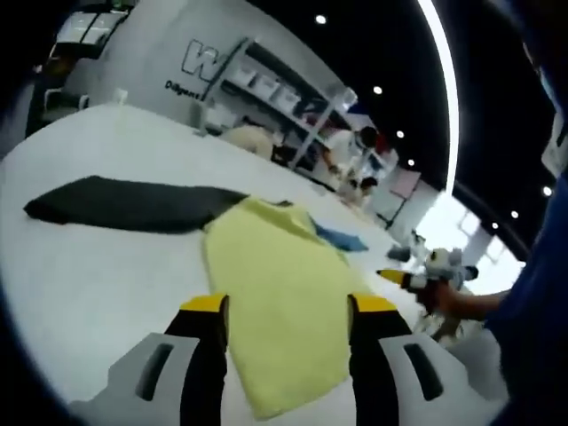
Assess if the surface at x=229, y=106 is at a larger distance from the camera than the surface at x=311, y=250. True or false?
True.

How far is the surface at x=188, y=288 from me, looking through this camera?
Depth: 168 millimetres.

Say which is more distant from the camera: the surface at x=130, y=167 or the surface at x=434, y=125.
It would be the surface at x=434, y=125.

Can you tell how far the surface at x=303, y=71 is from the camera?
I'd say 2464 millimetres.

